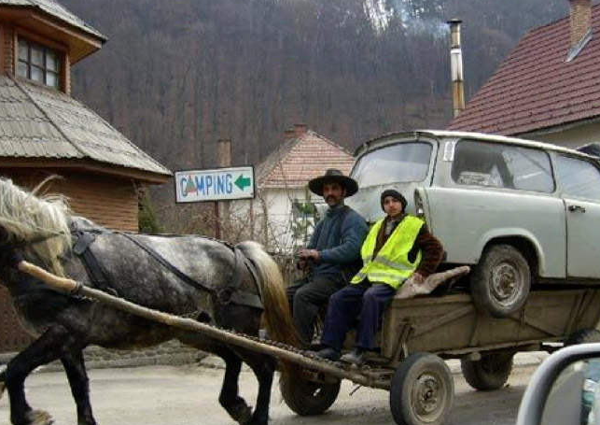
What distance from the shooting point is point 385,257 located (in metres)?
7.24

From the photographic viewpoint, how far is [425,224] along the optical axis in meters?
7.30

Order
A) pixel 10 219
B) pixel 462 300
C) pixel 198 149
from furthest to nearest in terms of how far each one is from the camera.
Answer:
pixel 198 149
pixel 462 300
pixel 10 219

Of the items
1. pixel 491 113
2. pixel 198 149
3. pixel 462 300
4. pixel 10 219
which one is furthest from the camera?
pixel 198 149

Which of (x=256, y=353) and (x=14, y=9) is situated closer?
(x=256, y=353)

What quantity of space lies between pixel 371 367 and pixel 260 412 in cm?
97

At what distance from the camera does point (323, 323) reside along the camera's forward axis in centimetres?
780

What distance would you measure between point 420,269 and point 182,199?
5701mm

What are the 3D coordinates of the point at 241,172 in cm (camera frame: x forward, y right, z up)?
(1208, -78, 53)

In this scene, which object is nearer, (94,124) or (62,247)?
(62,247)

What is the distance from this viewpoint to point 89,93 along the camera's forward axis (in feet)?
248

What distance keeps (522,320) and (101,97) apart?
234 ft

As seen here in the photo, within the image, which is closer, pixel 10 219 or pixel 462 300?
pixel 10 219

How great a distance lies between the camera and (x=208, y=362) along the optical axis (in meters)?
13.7

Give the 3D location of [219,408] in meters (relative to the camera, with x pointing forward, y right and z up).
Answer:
(9.61, -0.84, -2.07)

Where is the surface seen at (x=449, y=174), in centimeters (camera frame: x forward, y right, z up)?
(763, 126, 32)

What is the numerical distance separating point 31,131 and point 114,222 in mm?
2873

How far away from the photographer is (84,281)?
655 cm

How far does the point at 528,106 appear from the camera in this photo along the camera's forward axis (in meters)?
23.9

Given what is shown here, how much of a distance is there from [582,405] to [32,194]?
4577 millimetres

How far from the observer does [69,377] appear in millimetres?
6485

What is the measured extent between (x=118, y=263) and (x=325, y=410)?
2.79 metres

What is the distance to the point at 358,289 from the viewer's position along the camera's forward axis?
7.34 metres
